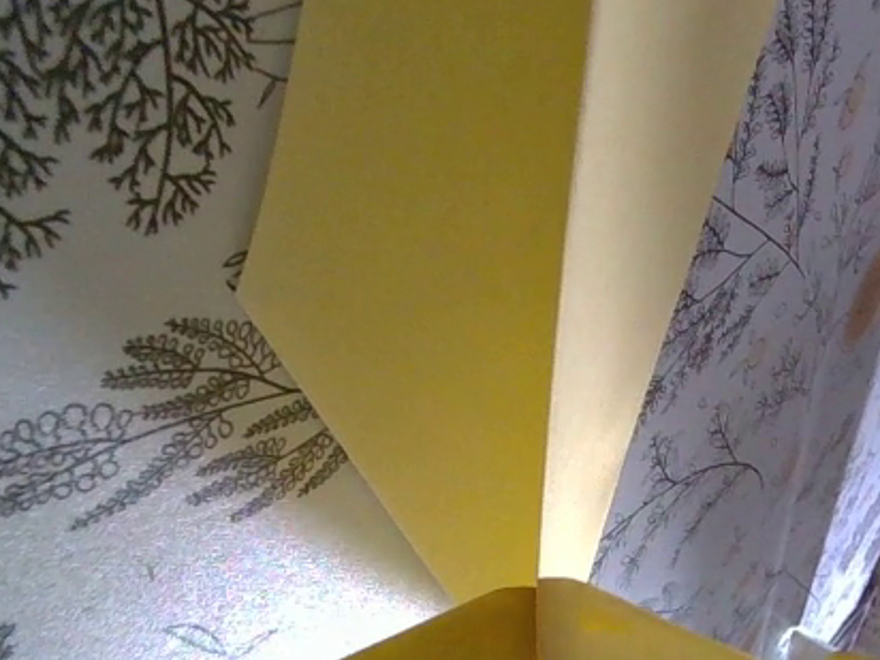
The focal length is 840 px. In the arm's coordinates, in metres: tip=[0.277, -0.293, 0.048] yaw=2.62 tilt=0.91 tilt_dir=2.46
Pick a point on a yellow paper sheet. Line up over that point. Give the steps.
Yellow paper sheet: at (441, 189)
Spot straight below the gripper: (435, 556)
Error right in the picture ≈ 0.005 m
Error up in the picture ≈ 0.047 m
Picture right, in the arm's axes = (cos(yaw), sin(yaw)) = (cos(2.62), sin(2.62)) = (-0.867, 0.498)
Picture up, in the arm's axes = (-sin(yaw), cos(yaw)) = (-0.498, -0.867)
Move = error right × picture right + error up × picture up = 0.005 × (-0.867, 0.498) + 0.047 × (-0.498, -0.867) = (-0.028, -0.038) m
Goal = tip + move = (0.277, -0.293) + (-0.028, -0.038) = (0.249, -0.331) m
Length of the move = √((-0.028)² + (-0.038)²) = 0.047 m
Already lined up (within 0.02 m)? 0.047 ≥ 0.02, so no
